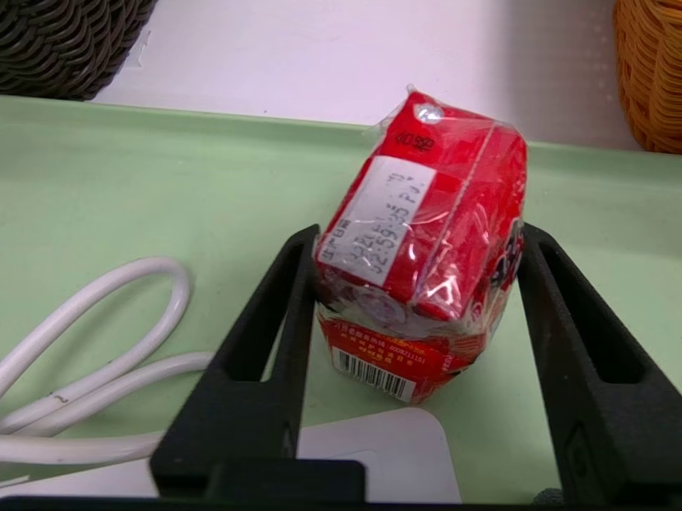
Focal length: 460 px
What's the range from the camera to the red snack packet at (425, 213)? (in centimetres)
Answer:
About 9 cm
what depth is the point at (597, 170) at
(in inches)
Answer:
About 7 in
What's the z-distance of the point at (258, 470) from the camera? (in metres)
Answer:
About 0.07 m
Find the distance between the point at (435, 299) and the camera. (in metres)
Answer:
About 0.09 m
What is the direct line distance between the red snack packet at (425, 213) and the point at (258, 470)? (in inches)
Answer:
About 2 in
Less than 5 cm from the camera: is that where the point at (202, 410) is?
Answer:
Nope
